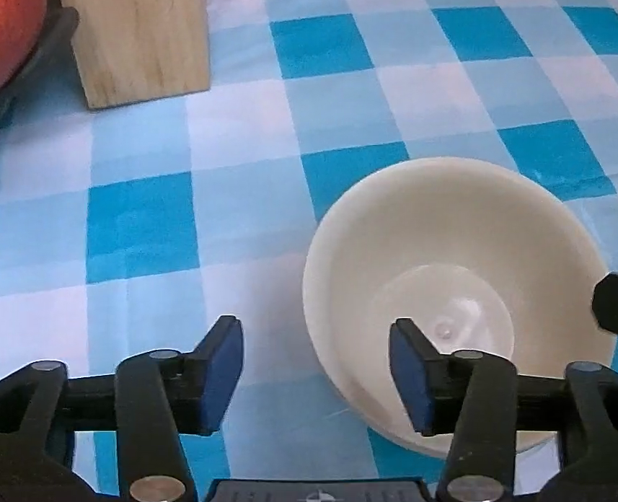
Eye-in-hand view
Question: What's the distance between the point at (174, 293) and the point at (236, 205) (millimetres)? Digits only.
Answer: 53

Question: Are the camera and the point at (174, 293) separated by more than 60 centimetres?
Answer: no

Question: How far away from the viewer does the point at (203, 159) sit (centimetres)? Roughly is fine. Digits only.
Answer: 27

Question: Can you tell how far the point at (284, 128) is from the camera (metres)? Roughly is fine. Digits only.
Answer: 0.28

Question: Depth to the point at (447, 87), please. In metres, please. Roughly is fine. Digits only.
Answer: 0.30

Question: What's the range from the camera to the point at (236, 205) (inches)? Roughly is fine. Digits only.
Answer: 10

